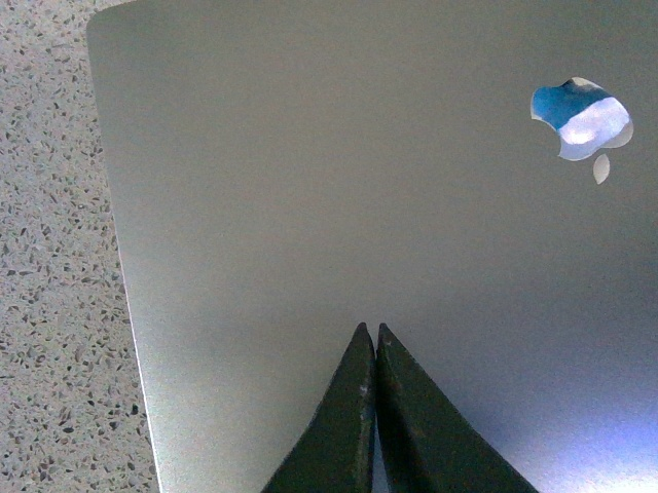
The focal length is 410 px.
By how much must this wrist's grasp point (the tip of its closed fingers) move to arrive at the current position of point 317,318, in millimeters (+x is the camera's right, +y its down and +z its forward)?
(-12, -4, 4)

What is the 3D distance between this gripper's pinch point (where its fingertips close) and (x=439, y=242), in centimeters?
3.1

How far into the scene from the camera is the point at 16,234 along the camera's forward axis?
14.6 centimetres

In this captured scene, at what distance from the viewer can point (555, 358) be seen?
3.82 inches

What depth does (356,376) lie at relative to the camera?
76 mm

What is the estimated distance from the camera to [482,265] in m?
0.10

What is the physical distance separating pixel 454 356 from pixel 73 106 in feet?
0.53

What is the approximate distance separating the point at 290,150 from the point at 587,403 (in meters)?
0.10

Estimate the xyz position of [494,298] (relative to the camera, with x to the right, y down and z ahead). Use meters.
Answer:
(0.041, 0.011, 0.102)

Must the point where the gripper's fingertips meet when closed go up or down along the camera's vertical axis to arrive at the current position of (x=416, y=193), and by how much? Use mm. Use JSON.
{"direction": "up", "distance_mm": 37}

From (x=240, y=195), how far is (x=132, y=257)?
0.127 ft

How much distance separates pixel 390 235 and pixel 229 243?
0.04 m

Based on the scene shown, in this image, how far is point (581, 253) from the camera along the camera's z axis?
0.335 feet

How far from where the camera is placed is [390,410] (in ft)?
0.25

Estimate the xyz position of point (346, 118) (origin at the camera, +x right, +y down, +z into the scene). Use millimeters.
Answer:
(5, -38, 115)

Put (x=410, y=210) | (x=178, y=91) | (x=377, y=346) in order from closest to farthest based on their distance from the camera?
(x=377, y=346)
(x=410, y=210)
(x=178, y=91)

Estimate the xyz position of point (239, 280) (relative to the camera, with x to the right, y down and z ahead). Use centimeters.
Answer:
(-2.4, 0.7, 10.9)

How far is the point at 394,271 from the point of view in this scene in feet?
0.35

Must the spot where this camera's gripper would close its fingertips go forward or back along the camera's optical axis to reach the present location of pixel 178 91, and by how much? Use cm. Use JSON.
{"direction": "forward", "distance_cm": 2.7}

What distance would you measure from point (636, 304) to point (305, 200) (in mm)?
86

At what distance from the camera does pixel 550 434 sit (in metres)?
0.09

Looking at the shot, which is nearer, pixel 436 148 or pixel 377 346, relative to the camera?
pixel 377 346

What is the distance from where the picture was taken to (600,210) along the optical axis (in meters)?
0.10

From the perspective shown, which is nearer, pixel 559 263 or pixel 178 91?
pixel 559 263

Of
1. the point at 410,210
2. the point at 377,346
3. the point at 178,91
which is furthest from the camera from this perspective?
the point at 178,91

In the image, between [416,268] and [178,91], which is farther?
[178,91]

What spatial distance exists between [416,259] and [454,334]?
0.02 m
